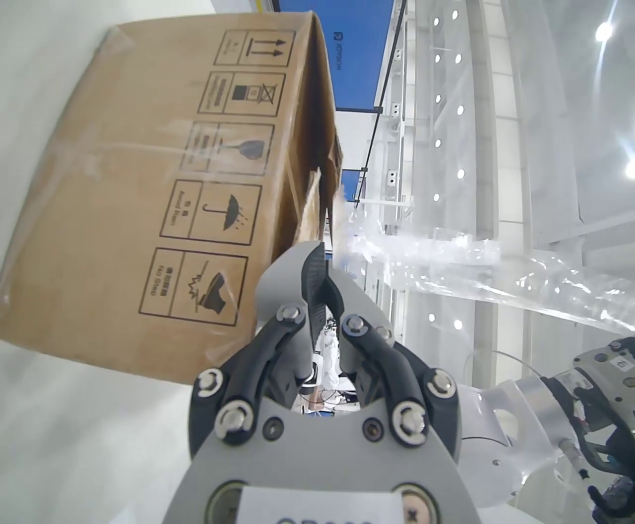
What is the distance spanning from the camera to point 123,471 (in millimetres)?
213

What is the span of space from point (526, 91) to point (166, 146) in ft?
22.585

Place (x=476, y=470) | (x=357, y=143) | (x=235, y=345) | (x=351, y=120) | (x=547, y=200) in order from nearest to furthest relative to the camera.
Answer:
1. (x=235, y=345)
2. (x=476, y=470)
3. (x=351, y=120)
4. (x=357, y=143)
5. (x=547, y=200)

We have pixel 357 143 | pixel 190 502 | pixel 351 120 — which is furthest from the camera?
pixel 357 143

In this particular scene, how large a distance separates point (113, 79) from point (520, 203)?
6.243m

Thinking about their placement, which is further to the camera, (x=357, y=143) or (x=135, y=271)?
(x=357, y=143)

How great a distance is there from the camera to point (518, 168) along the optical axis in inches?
184.20

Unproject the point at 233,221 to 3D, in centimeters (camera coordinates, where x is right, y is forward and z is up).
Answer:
(-4.5, 11.8, 2.0)

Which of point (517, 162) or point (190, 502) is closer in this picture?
point (190, 502)

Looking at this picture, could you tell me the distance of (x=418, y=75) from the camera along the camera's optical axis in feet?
19.302

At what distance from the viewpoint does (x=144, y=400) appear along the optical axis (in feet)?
0.792

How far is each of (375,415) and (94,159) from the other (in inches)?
7.57

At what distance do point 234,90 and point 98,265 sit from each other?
12.3 cm

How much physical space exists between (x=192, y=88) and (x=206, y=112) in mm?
23

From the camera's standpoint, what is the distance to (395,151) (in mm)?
5979

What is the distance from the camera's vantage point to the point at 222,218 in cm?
11.9

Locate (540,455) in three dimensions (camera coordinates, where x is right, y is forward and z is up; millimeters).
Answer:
(192, 187, -173)

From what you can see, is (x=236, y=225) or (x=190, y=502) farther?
(x=236, y=225)

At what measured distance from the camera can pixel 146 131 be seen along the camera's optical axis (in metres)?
0.133

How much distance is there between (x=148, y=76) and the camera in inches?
5.63

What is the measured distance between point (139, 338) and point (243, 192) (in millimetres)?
86

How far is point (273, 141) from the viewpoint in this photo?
5.05 inches

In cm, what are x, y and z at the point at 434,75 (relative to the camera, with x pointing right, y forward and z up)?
(284.5, 584.4, 480.2)
